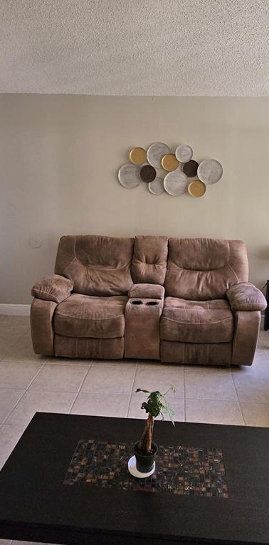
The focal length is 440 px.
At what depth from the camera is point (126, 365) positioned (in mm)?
3894

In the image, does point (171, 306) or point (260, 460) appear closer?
point (260, 460)

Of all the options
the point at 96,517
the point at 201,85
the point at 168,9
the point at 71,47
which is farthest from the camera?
the point at 201,85

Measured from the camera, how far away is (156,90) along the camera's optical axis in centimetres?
433

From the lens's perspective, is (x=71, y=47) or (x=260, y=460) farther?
(x=71, y=47)

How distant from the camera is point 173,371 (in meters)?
3.79

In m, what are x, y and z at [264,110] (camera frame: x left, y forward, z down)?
(-1.32, 4.37, -1.64)

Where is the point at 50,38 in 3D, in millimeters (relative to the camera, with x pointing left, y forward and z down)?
(655, 3395, -1837)

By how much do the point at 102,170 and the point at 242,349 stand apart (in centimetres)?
231

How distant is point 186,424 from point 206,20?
2699 mm

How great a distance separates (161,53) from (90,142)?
1304 mm

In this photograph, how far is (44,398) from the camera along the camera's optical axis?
332cm

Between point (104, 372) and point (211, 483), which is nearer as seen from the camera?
point (211, 483)

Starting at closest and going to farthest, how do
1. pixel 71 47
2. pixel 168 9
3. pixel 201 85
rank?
pixel 168 9, pixel 71 47, pixel 201 85

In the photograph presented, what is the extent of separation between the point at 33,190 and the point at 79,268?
3.36ft

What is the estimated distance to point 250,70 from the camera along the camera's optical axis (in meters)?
3.81

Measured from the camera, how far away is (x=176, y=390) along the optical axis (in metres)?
3.46

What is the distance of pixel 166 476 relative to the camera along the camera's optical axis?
6.16 ft

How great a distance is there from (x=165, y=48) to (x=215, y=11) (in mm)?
642

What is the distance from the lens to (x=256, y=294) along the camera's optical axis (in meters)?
3.85

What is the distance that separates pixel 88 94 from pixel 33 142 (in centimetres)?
77

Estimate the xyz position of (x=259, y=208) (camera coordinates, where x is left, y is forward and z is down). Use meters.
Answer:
(-1.31, 4.58, -0.68)

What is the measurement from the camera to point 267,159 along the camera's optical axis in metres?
4.48
